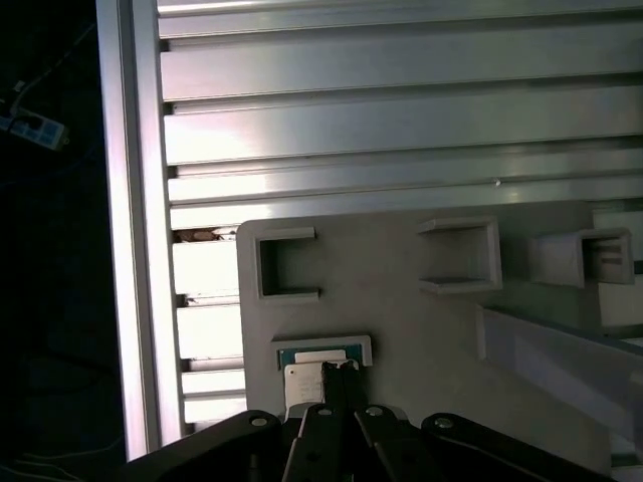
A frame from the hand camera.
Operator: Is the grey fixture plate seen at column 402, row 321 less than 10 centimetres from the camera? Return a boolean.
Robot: false
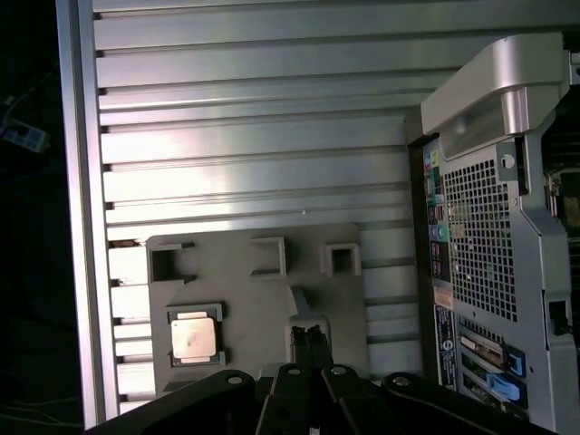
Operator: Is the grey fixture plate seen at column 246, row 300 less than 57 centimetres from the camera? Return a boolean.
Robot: true
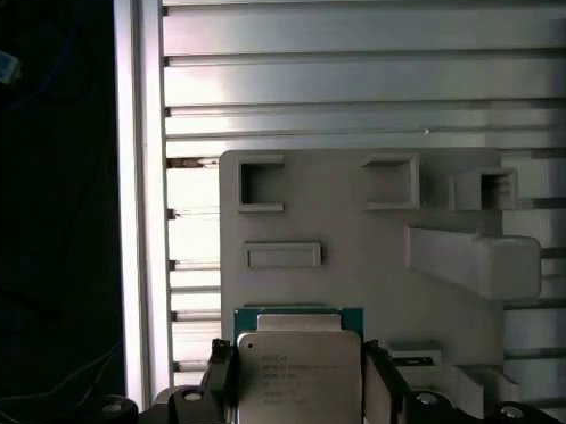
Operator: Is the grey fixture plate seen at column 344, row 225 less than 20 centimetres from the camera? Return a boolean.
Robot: false
